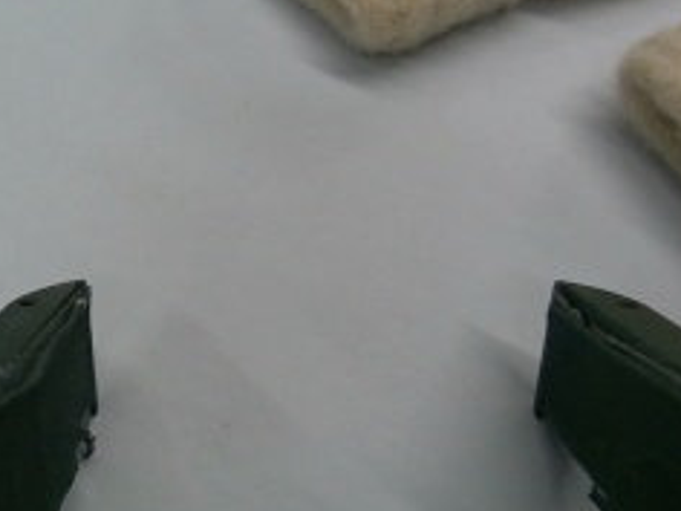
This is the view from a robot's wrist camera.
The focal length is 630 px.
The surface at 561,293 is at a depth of 3.7 inches.
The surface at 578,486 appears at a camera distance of 4.2 inches.
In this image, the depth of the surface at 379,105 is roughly 5.7 inches.
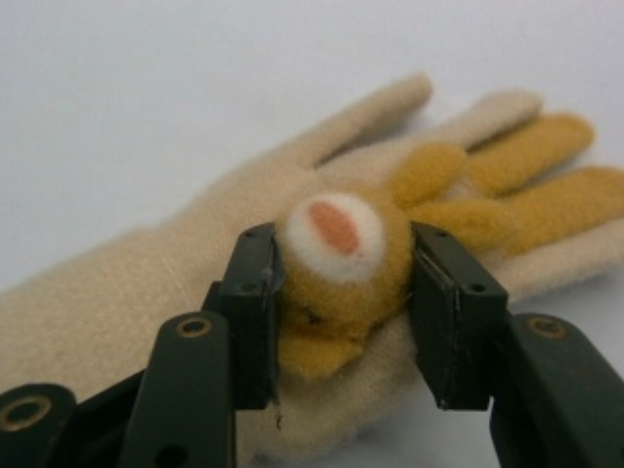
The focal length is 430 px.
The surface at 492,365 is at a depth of 2.9 inches.
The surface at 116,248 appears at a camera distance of 3.7 inches.
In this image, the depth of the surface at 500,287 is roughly 2.9 inches.
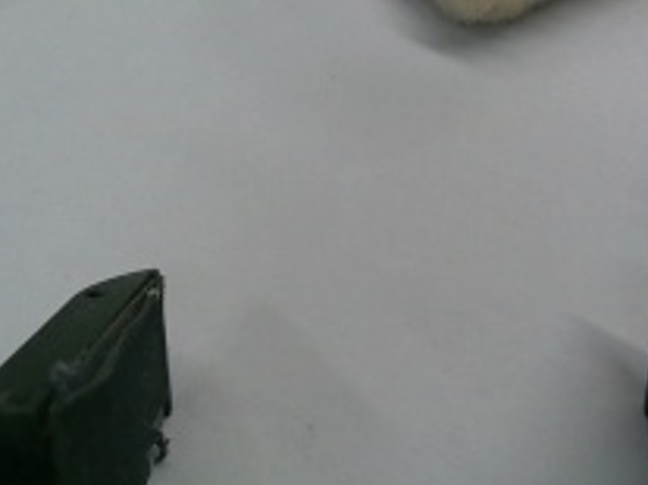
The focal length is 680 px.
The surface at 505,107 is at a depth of 5.4 inches.
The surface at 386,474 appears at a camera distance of 4.0 inches.
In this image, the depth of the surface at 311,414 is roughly 4.2 inches.
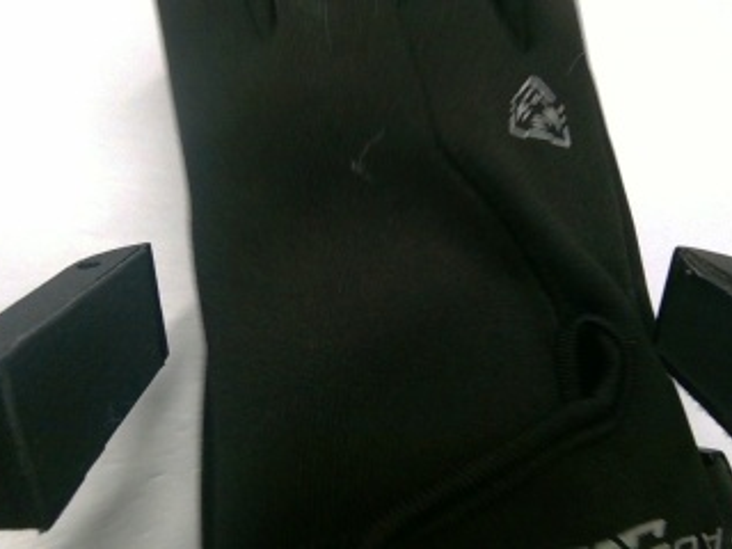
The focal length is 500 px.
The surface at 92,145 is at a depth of 4.8 inches.
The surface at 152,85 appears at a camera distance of 5.0 inches.
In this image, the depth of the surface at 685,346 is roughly 3.0 inches.
